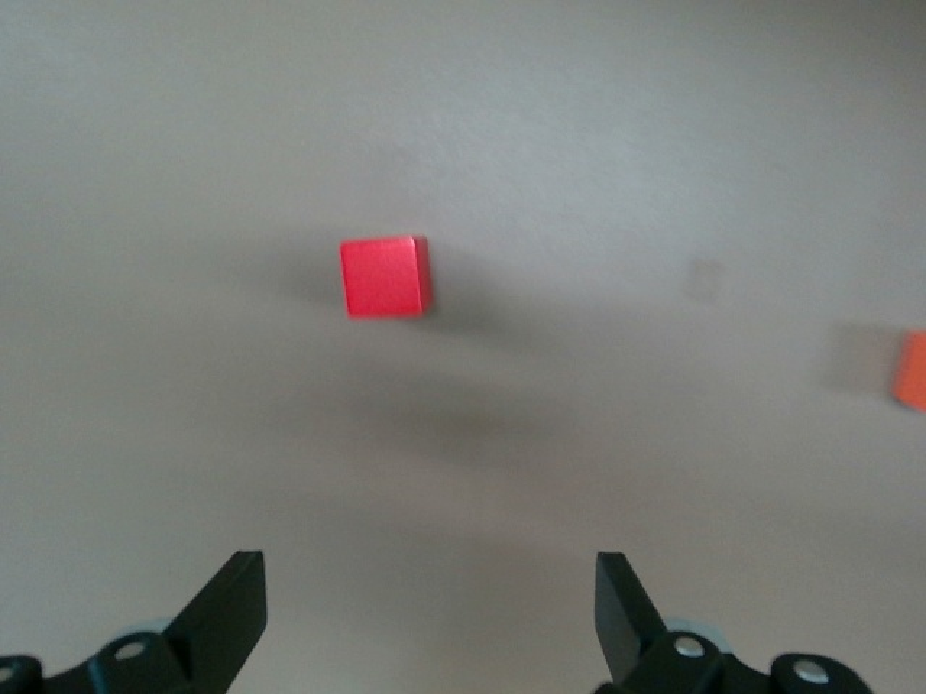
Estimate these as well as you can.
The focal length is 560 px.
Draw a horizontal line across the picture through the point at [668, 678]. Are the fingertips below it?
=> No.
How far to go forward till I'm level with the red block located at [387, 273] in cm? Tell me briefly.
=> The red block located at [387, 273]: 19 cm.
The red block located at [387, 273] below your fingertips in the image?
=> No.
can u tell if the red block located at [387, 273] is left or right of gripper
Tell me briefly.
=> The answer is left.
